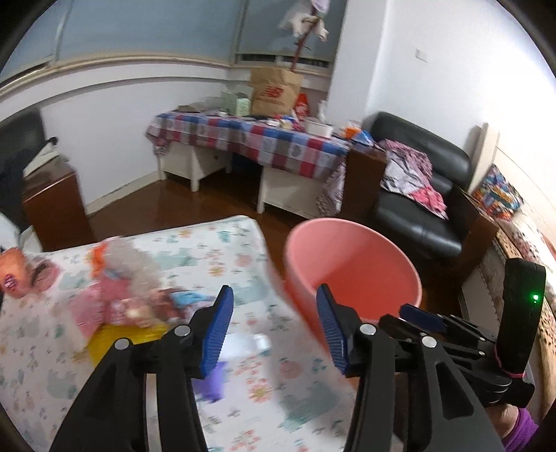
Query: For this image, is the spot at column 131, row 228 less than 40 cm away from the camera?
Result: no
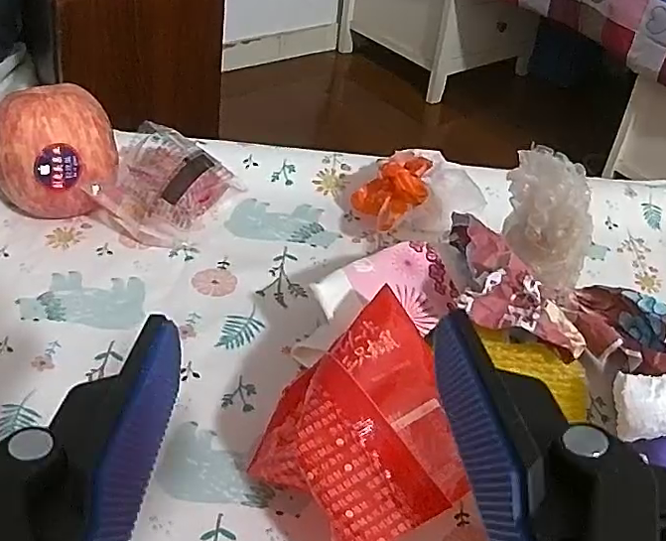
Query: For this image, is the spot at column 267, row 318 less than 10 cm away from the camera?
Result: no
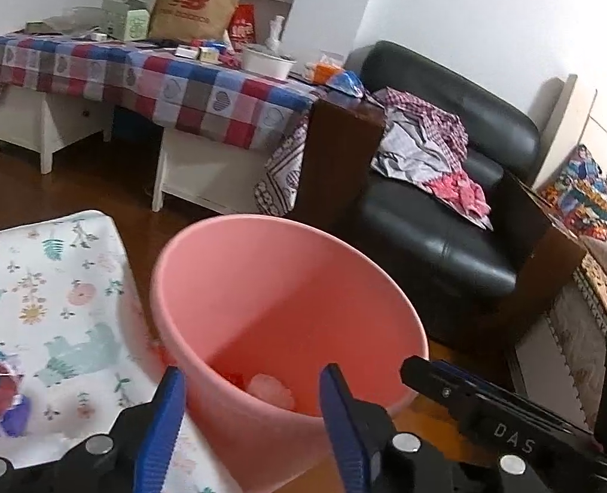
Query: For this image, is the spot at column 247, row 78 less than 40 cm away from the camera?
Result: no
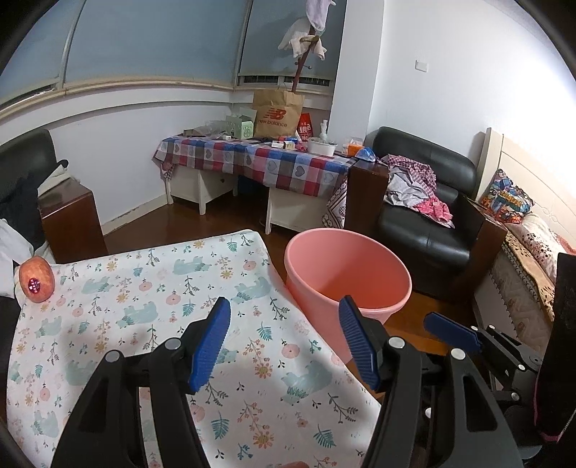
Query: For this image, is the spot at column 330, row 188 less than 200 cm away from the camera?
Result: yes
